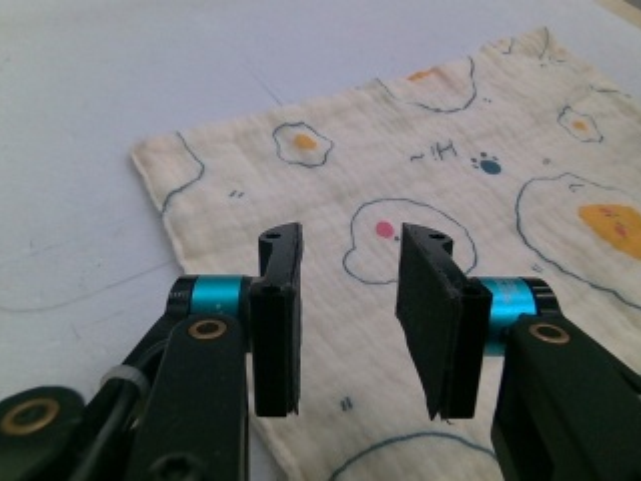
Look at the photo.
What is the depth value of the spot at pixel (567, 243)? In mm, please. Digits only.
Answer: 198
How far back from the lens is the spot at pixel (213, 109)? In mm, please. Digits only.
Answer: 205
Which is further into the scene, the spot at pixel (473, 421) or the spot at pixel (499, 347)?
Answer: spot at pixel (473, 421)
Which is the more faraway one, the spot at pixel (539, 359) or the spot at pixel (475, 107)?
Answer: spot at pixel (475, 107)
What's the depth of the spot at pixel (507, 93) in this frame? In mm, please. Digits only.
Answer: 264
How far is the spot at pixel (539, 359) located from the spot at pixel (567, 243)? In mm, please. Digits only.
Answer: 156
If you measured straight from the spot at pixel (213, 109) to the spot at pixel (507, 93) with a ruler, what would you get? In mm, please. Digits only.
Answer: 176
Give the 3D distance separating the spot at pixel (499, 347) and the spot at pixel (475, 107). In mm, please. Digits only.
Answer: 202
